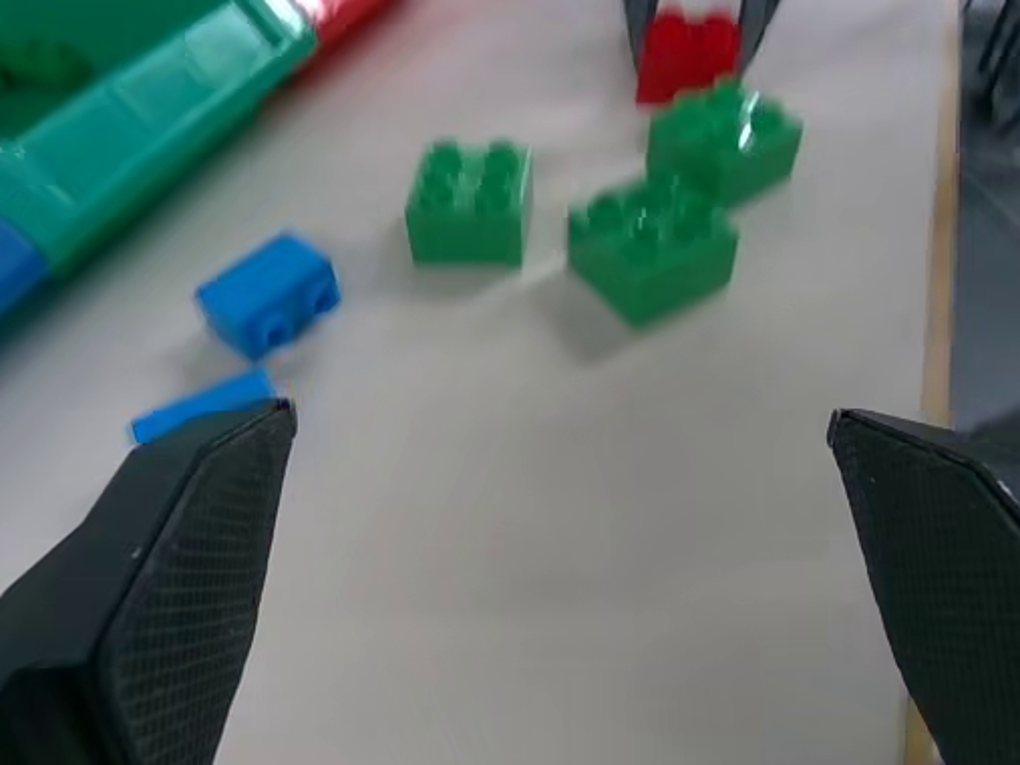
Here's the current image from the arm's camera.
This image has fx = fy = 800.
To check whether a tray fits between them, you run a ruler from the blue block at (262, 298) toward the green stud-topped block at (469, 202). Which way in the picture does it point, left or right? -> right
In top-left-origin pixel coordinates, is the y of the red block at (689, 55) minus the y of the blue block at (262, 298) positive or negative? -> negative
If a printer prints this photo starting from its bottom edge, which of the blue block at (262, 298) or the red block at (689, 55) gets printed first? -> the blue block
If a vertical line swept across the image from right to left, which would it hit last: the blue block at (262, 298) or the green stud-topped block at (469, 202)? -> the blue block
